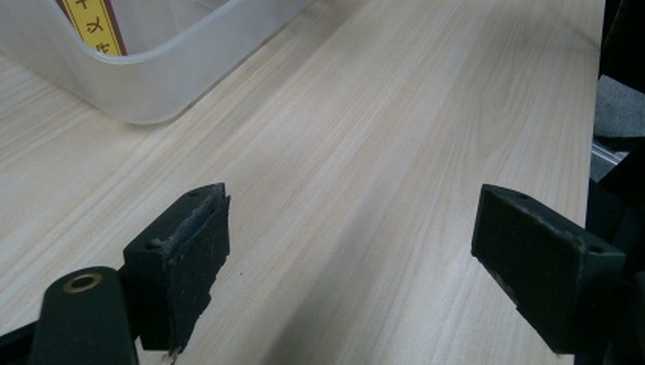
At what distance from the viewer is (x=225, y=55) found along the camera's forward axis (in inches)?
7.14

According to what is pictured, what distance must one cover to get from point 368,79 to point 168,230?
0.617 ft

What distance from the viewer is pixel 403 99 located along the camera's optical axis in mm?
221

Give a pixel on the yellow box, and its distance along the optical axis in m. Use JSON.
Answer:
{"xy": [95, 26], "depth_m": 0.145}

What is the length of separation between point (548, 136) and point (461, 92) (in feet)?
0.218

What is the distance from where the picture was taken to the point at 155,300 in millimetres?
63

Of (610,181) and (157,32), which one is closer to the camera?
(157,32)

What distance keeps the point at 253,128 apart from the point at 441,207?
0.372ft

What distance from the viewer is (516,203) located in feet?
0.263

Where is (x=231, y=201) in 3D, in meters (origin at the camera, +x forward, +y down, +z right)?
(0.161, 0.009, -0.044)

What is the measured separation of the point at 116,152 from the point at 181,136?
0.032m

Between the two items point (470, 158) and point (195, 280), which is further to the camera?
point (470, 158)

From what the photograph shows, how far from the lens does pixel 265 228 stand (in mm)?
157

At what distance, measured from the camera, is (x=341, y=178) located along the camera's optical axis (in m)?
0.179

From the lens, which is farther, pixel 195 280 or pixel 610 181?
pixel 610 181

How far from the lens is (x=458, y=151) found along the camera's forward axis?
0.673ft

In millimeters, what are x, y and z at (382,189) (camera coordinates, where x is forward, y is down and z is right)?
(180, 4, 33)

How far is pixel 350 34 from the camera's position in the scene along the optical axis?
248 millimetres
